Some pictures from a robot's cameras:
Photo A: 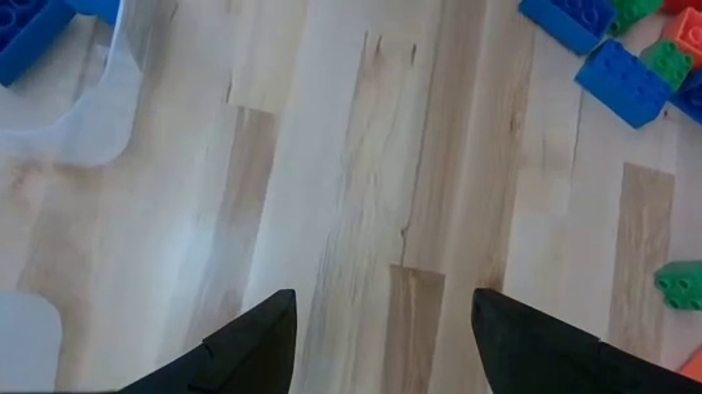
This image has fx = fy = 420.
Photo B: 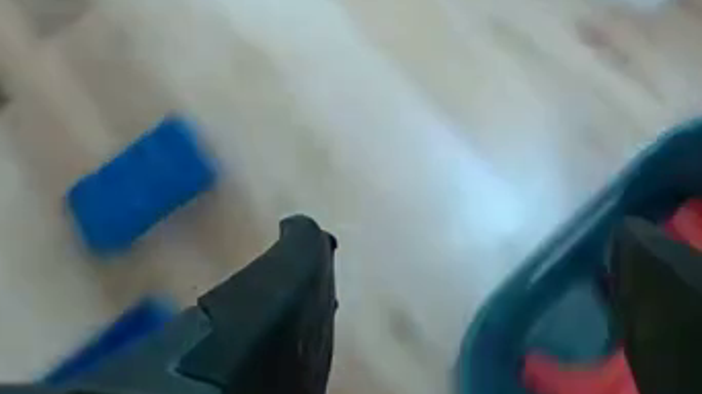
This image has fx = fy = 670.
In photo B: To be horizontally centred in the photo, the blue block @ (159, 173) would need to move right.
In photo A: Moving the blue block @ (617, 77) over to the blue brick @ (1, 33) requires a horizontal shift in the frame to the left.
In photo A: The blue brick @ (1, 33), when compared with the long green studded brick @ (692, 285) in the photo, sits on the left.
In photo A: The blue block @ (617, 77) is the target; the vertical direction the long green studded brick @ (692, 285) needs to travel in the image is up.
